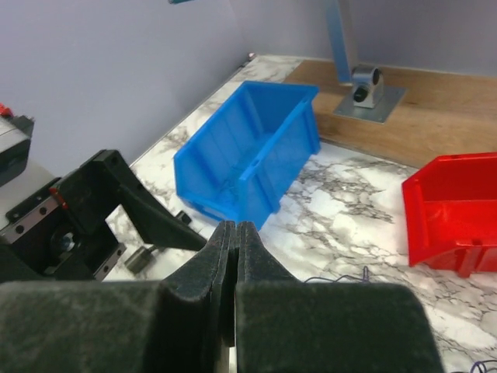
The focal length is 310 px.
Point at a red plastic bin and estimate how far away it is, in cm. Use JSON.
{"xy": [451, 194], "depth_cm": 39.0}
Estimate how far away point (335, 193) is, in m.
0.47
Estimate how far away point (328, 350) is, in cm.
2.9
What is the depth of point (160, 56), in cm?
73.1
